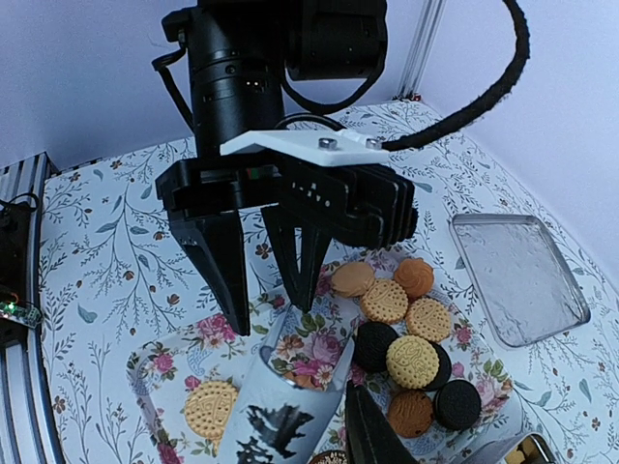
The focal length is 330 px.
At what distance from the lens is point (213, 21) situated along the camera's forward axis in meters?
0.154

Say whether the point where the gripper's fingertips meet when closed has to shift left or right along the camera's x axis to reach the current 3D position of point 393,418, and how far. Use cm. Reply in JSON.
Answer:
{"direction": "right", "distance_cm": 6.5}

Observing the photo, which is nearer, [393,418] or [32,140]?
[393,418]

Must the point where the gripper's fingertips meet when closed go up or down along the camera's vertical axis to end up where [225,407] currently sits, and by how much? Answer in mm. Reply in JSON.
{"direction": "down", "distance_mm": 76}

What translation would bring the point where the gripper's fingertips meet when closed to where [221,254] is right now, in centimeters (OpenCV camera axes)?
(-4.6, -4.0, 6.7)

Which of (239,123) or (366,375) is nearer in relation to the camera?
(239,123)

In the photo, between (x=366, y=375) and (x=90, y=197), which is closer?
(x=366, y=375)

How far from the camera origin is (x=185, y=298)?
0.289m

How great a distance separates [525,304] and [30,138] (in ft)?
2.383

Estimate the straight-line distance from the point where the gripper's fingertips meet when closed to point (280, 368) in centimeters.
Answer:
17.7

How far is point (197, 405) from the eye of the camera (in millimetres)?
213

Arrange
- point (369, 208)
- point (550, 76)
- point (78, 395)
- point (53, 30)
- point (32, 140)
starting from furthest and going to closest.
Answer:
point (550, 76)
point (32, 140)
point (53, 30)
point (78, 395)
point (369, 208)

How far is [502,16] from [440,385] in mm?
588

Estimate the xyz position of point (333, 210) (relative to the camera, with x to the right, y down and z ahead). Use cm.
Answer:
(0.8, -0.7, 11.0)

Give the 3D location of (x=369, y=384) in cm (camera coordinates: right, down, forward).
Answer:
(5.0, 13.0, 25.5)

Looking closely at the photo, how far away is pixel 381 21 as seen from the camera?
17.9 centimetres

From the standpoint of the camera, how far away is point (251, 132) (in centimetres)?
13.8

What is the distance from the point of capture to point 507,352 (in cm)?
29.0

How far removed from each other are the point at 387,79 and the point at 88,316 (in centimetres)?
67.5

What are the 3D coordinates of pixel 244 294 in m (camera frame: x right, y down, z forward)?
(-0.036, 0.035, 0.174)

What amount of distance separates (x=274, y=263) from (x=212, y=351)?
0.361ft

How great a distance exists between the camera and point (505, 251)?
38.2 cm

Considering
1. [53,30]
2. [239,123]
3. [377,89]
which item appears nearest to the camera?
[239,123]

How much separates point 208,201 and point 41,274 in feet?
0.878

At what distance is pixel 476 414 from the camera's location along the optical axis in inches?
9.11

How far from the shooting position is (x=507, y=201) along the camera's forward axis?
45.9cm

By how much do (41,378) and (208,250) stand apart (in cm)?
23.3
